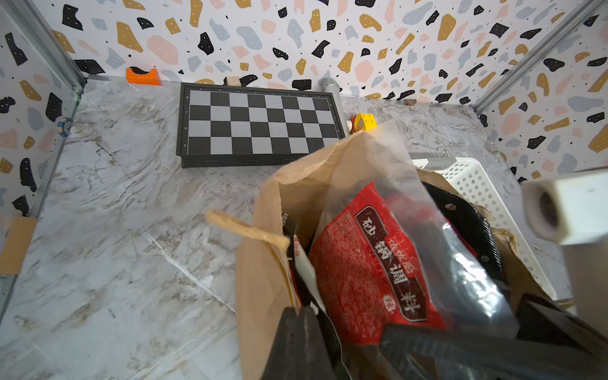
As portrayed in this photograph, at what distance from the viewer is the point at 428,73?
0.63 metres

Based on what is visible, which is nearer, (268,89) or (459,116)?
(268,89)

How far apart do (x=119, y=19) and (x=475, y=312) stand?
64.0cm

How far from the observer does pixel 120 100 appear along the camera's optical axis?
45.0 centimetres

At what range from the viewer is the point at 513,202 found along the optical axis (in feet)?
1.93

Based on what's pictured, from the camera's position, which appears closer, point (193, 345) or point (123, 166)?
point (193, 345)

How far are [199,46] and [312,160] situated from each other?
48.2cm

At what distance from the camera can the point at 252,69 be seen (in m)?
0.54

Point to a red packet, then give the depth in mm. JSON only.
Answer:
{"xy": [361, 263], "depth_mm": 149}

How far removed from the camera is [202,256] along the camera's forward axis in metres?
0.36

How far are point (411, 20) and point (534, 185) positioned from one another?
1.811 ft

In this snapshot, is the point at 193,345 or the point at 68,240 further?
the point at 68,240

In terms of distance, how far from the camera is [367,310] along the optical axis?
0.471ft

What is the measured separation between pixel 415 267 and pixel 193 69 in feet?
1.96

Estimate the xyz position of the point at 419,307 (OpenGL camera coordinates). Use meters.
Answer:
(0.065, -0.057, -0.116)

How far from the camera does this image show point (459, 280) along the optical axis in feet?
0.34

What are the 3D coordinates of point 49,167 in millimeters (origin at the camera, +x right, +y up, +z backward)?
(-453, 51, -383)

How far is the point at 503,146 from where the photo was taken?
2.356 feet
